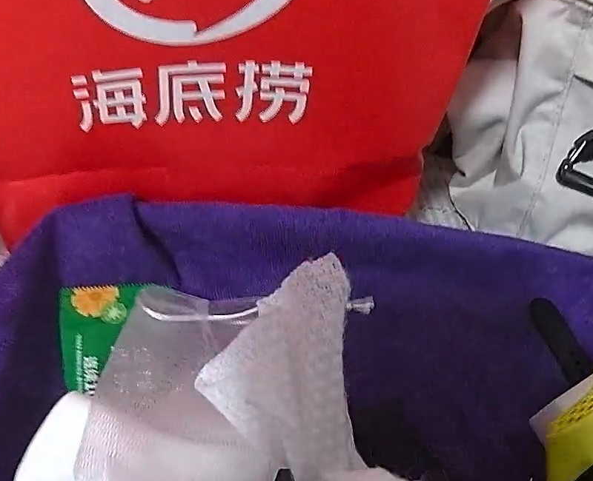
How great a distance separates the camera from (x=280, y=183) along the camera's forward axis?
210 mm

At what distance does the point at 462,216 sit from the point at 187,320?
7.59 inches

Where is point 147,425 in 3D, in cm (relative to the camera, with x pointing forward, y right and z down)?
(11.6, -4.4, 4.9)

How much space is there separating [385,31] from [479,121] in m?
0.11

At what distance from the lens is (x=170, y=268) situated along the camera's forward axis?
20.9 centimetres

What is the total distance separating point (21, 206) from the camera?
200 mm

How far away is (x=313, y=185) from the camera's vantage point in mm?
213

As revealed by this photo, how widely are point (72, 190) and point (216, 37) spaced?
98 millimetres

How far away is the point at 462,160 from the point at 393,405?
0.538 feet

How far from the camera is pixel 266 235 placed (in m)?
0.21

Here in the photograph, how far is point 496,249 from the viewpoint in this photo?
8.68 inches

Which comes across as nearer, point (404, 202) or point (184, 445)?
point (184, 445)

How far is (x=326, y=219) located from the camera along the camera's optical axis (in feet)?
0.69

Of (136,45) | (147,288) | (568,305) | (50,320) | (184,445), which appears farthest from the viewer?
(568,305)

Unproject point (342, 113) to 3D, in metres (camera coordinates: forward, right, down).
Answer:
(0.188, 0.018, -0.055)

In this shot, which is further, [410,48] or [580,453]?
[410,48]

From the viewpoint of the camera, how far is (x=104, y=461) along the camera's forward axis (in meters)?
0.10

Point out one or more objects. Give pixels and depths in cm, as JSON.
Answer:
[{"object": "green packet", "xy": [90, 327], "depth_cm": 18.1}, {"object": "red paper bag", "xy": [212, 31], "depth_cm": 15.5}, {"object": "purple towel", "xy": [442, 327], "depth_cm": 21.4}]
